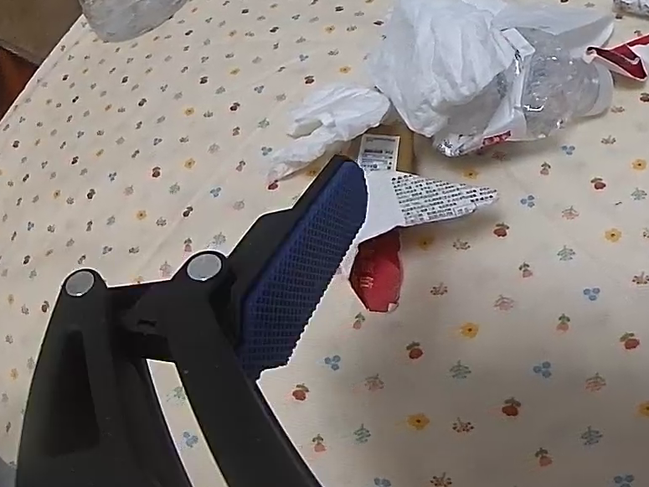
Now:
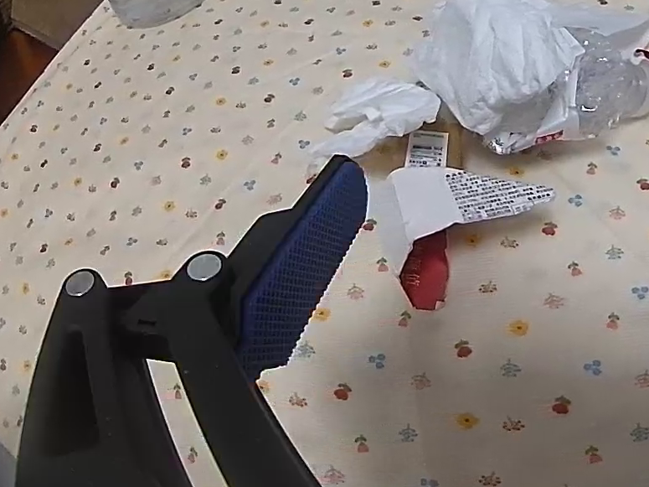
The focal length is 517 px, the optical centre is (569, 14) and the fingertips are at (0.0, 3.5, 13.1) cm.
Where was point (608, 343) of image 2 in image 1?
[559, 344]
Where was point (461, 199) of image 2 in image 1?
[405, 202]
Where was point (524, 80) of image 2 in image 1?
[462, 82]
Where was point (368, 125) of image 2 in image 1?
[323, 130]
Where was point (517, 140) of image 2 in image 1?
[466, 142]
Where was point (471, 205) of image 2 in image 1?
[415, 208]
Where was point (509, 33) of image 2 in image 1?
[448, 36]
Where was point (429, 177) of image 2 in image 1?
[376, 180]
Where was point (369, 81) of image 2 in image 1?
[329, 87]
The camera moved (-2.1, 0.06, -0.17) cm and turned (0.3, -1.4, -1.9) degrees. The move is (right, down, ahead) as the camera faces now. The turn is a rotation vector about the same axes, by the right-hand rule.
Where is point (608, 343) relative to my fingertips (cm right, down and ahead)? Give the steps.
Same point in image 1: (559, 344)
Lens distortion: too large to triangulate
Depth: about 18.4 cm
Right of the camera: about 1.6 cm
Down from the camera: about 13.8 cm
Offset = (right, down, depth) - fingertips = (1.6, 13.8, 18.4) - (0.0, 3.5, 13.1) = (1.6, 10.3, 5.3) cm
Between the fingers? no
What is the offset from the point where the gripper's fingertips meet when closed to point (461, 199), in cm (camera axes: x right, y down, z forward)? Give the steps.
Same point in image 1: (405, 202)
Lens distortion: too large to triangulate
Depth: about 19.3 cm
Right of the camera: about -4.3 cm
Down from the camera: about 7.4 cm
Offset = (right, down, depth) - fingertips = (-4.3, 7.4, 19.3) - (0.0, 3.5, 13.1) = (-4.3, 3.9, 6.2) cm
Between the fingers? no
